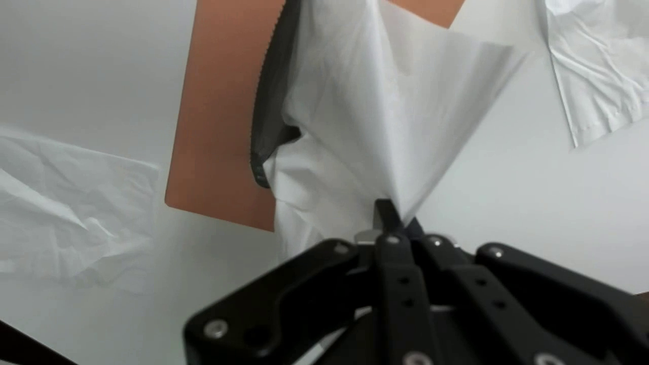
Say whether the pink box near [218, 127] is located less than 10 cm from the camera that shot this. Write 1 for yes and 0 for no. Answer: 0
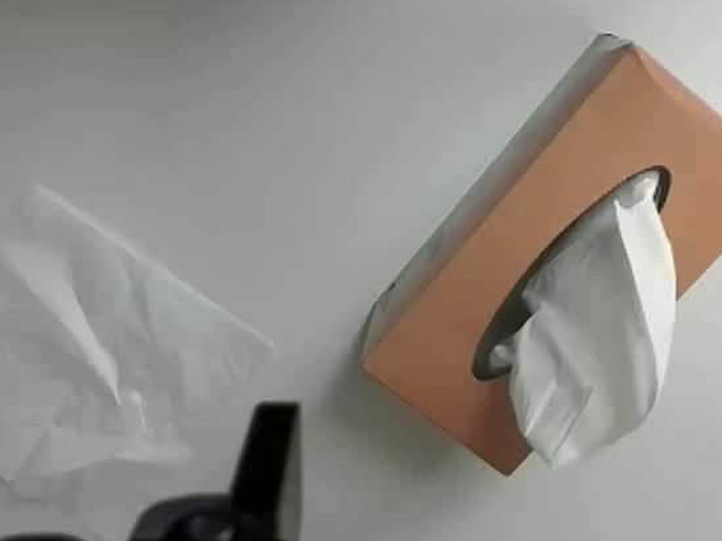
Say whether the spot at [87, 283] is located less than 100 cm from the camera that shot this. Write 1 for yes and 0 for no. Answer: 1
